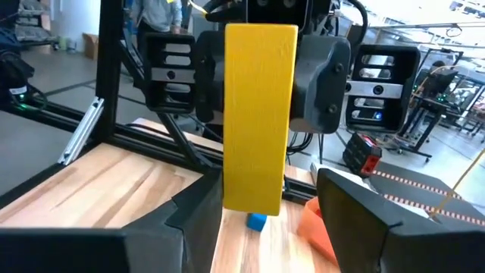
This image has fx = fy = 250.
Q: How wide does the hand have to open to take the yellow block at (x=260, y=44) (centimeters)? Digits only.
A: 2.5
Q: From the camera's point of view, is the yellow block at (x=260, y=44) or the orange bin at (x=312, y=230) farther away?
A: orange bin
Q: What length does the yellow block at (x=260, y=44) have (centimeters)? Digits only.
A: 7.5
